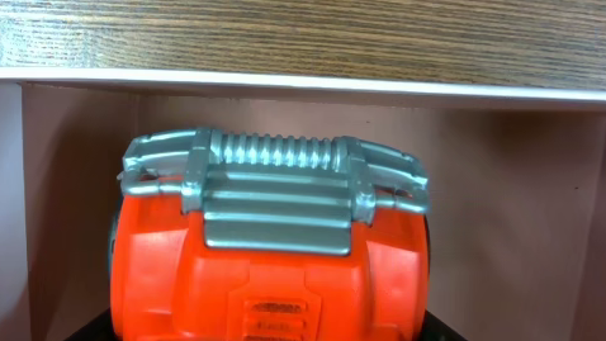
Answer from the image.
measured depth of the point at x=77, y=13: 0.15 meters
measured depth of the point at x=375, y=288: 0.07 meters
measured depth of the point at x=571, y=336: 0.19 meters
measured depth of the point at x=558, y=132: 0.17 meters
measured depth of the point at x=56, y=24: 0.15 meters
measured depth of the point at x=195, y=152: 0.08 meters
